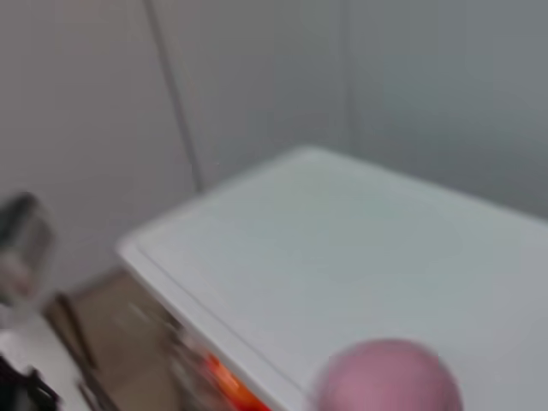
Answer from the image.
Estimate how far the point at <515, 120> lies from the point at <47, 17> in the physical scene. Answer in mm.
Approx. 594 mm

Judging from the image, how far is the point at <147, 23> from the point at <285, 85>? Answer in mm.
Approx. 234 mm

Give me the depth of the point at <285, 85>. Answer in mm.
Approx. 873 mm

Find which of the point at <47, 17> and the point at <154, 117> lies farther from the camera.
The point at <154, 117>

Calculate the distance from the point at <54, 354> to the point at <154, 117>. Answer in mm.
Approx. 436 mm

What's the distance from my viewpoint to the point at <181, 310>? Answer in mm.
Approx. 388 mm

